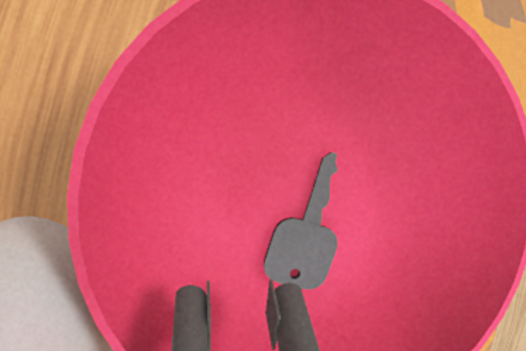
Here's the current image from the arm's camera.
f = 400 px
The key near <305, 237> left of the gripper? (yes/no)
No

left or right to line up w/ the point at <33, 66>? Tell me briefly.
Left, no doubt.

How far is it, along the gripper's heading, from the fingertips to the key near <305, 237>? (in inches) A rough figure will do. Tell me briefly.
1 inch or so.

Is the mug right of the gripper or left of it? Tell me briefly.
Looks like left.

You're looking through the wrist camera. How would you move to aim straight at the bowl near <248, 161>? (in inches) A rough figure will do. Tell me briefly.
Approximately 0 inches right and 1 inch up.

